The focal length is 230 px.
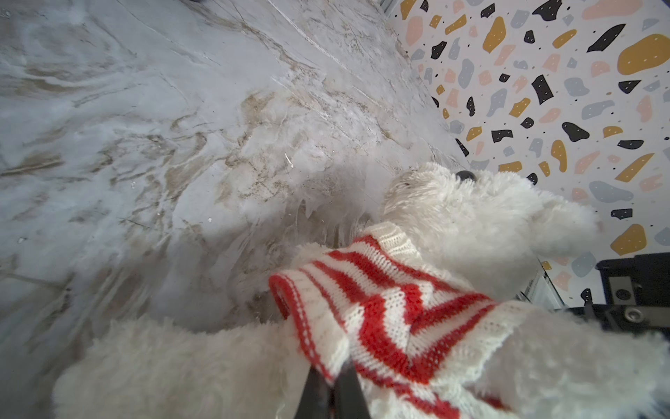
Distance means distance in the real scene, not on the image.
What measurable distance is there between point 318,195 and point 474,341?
0.212 metres

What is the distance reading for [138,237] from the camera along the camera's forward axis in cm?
17.2

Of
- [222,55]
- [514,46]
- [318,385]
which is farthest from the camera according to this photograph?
[514,46]

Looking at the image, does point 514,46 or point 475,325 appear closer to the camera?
point 475,325

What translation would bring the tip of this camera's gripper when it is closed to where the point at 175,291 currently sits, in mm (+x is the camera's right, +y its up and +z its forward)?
(-112, 3, 78)

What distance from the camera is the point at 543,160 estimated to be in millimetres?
543

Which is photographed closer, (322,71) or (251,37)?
(251,37)

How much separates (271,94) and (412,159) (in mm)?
265

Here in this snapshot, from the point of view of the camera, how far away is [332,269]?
0.123m

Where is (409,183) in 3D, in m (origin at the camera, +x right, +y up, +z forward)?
(0.064, 0.028, 0.193)

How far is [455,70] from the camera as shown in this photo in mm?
611

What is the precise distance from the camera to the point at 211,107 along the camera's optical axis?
243 mm

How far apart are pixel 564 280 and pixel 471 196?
1.981ft

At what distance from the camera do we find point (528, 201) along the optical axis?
0.631 ft

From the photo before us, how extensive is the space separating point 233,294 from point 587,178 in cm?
71.4

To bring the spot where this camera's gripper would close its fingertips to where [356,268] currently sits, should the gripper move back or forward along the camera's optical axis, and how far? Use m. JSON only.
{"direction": "forward", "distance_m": 0.027}

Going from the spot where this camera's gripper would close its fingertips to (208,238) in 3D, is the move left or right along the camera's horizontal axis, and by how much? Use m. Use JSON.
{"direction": "left", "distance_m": 0.101}

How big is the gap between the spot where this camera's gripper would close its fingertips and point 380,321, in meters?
0.025

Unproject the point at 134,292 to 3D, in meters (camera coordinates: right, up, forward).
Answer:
(-0.133, -0.045, 0.160)

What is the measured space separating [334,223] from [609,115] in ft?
1.993

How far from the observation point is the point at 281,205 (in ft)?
0.806

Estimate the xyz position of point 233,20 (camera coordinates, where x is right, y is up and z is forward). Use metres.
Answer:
(-0.126, 0.242, 0.306)

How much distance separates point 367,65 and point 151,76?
14.83 inches

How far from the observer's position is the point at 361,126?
37.7 centimetres

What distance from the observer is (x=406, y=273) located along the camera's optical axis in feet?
0.387

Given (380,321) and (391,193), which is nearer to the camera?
(380,321)

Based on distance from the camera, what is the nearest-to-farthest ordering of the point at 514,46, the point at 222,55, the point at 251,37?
the point at 222,55
the point at 251,37
the point at 514,46
